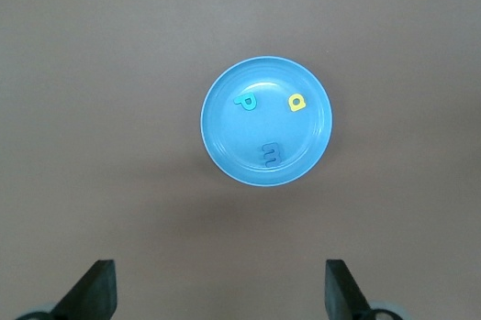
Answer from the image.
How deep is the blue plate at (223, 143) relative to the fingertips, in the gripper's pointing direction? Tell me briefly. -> I'd say 385 mm.
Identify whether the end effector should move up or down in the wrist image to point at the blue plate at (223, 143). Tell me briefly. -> Up, toward the blue plate at (223, 143).
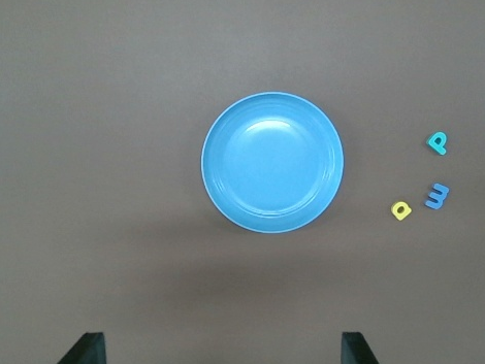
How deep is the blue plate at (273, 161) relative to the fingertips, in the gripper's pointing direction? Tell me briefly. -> I'd say 416 mm.
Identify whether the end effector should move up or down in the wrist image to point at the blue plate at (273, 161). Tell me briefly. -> Up, toward the blue plate at (273, 161).
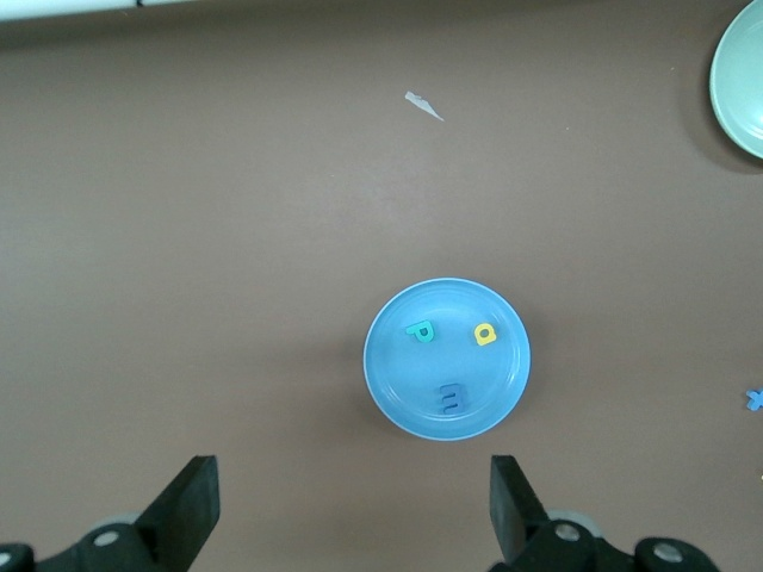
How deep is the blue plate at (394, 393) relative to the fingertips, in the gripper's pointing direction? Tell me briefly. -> I'd say 392 mm.
